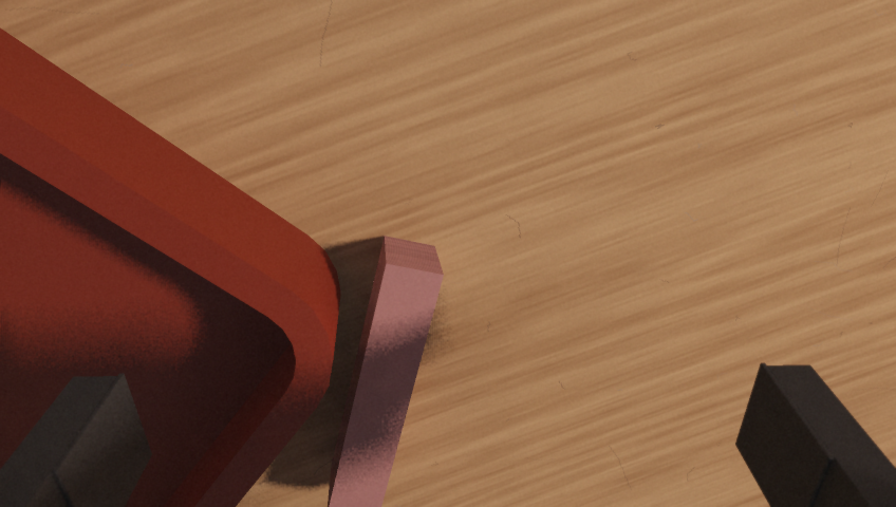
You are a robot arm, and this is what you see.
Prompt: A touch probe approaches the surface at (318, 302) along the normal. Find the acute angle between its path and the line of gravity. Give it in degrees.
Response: 90

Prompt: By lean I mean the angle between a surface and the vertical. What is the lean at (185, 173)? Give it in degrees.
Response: 0

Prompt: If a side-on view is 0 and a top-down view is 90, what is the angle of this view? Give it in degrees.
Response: 69

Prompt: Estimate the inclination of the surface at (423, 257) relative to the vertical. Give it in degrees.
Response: 0

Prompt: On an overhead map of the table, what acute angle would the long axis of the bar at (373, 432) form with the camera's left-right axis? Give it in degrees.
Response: 76

